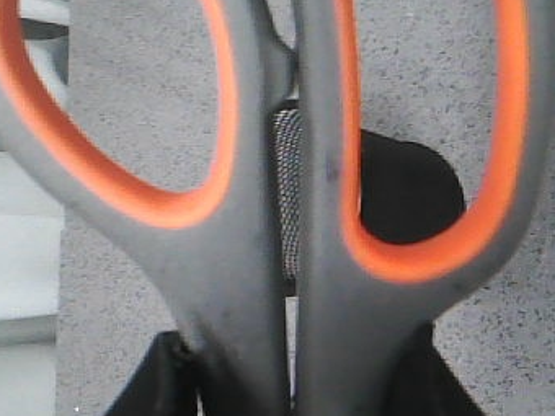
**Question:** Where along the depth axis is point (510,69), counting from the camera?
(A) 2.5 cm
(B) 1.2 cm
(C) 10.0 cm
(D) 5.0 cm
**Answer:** (C) 10.0 cm

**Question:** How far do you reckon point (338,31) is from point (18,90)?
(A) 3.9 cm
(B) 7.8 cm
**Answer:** (A) 3.9 cm

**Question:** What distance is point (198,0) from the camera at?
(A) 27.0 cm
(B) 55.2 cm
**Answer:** (B) 55.2 cm

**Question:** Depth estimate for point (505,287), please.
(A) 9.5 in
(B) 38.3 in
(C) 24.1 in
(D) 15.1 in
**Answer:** (D) 15.1 in

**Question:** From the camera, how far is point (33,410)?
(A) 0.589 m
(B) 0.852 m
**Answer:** (A) 0.589 m

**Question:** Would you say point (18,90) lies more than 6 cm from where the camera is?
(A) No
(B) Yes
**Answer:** (B) Yes

